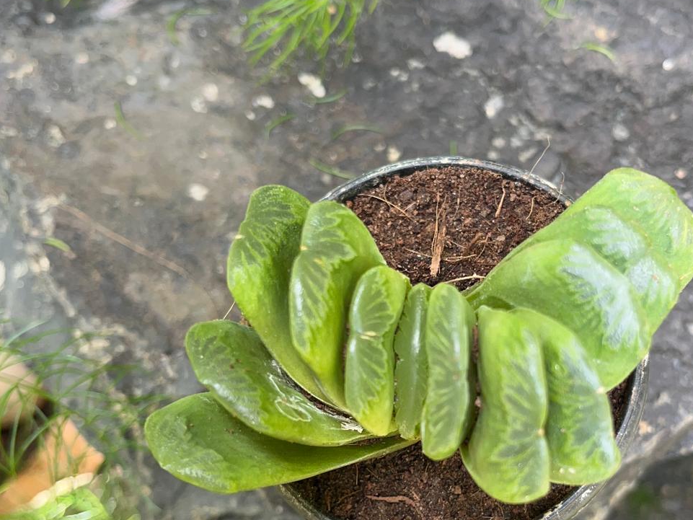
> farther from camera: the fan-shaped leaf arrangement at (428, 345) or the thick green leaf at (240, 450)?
thick green leaf
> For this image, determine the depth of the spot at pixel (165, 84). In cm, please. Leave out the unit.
27.7
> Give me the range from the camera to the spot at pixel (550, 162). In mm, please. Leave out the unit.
275
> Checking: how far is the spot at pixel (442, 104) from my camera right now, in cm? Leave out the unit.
27.8
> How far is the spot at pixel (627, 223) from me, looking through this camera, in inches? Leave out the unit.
6.8
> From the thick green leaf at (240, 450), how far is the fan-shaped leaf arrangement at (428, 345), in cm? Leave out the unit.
4.7
